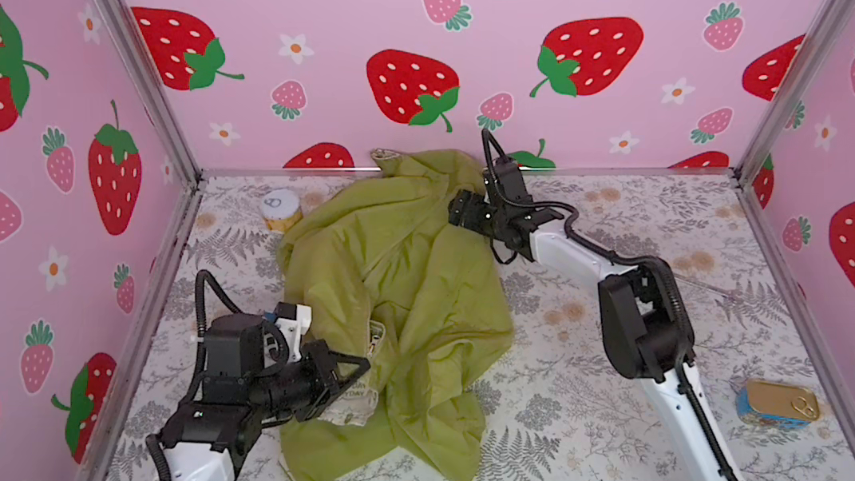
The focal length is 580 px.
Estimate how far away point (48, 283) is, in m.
0.826
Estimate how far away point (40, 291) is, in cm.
81.7
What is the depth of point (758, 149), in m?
1.212
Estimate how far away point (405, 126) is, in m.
1.186
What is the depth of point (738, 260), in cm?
110.2
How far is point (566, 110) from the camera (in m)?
1.156
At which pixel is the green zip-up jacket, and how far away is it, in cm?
(393, 264), 105.2 cm
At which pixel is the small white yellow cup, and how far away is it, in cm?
(279, 208), 111.2 cm
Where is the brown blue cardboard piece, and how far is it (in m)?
(781, 405), 0.880 m
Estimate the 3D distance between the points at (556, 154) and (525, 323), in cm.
42.1
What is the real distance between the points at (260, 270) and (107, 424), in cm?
34.7
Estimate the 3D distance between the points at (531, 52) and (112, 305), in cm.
86.2
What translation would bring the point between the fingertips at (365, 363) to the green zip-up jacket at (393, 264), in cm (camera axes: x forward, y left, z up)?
24.9, -1.9, 12.2
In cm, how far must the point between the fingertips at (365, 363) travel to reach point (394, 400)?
11.2
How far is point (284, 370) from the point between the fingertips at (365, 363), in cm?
12.8
